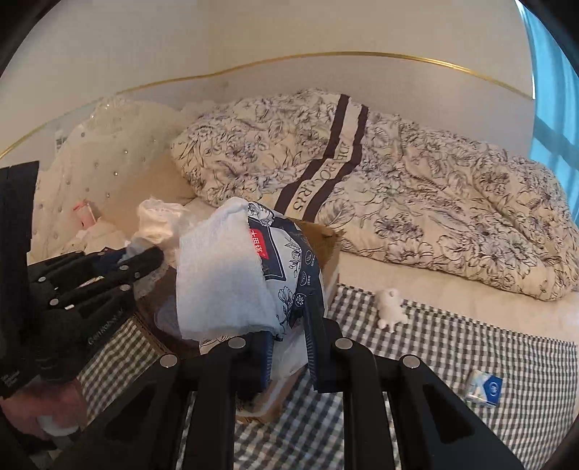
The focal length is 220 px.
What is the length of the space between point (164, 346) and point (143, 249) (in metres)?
0.107

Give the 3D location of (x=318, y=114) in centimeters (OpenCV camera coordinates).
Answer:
(10.4, -45.9, 69.9)

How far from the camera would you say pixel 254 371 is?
68mm

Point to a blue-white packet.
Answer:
(485, 389)

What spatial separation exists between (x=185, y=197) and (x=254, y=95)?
2.987 feet

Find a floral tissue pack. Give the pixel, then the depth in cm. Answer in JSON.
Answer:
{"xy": [286, 260], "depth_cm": 12.1}

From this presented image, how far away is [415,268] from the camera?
45.1cm

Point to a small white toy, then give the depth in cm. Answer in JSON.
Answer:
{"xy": [389, 307], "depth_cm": 34.4}

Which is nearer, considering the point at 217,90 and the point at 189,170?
the point at 189,170

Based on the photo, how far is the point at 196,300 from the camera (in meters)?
0.100

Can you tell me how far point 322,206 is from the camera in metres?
0.557

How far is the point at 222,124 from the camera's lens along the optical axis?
2.436 ft

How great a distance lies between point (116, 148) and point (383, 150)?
1243 mm

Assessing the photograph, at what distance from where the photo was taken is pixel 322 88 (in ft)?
3.312

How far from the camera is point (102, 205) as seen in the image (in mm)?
791

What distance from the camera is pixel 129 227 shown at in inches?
25.29

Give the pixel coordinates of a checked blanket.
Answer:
(470, 362)

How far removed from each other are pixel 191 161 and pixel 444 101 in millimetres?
1184

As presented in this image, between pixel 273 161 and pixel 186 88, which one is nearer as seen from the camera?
pixel 273 161

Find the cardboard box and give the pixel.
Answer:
(326, 246)

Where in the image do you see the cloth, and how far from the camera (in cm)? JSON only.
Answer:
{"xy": [159, 221], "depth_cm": 16.1}

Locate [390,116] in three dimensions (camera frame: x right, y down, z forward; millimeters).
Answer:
(425, -530, 758)

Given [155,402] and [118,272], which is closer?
[155,402]
